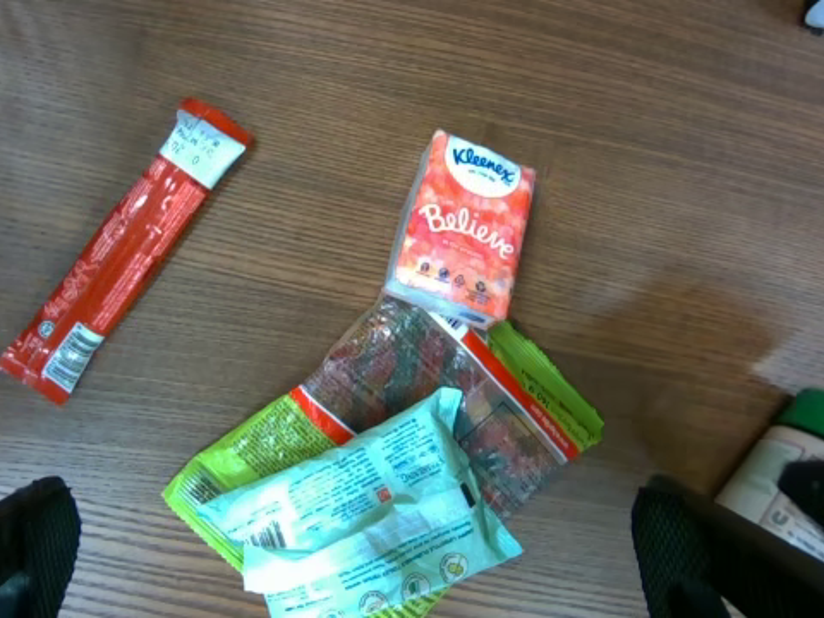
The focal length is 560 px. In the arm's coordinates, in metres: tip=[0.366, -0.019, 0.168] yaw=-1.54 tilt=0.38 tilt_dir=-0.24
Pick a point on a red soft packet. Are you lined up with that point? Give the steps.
Red soft packet: at (50, 352)
Going straight down, the gripper lands at: (316, 346)
Error right in the image: about -0.121 m
Error up in the image: about -0.001 m
Image right, in the arm's axes = (cos(yaw), sin(yaw)) = (cos(-1.54), sin(-1.54)) = (0.031, -1.000)
Image up, in the arm's axes = (-sin(yaw), cos(yaw)) = (1.000, 0.031)
Move = error right * image right + error up * image up = -0.121 * (0.031, -1.000) + (-0.001) * (1.000, 0.031) = (-0.005, 0.121) m
Goal = tip + move = (0.366, -0.019) + (-0.005, 0.121) = (0.361, 0.102) m
Distance to move = sqrt((-0.005)^2 + 0.121^2) = 0.121 m
Lined up (within 0.02 m)? 0.121 >= 0.02, so no
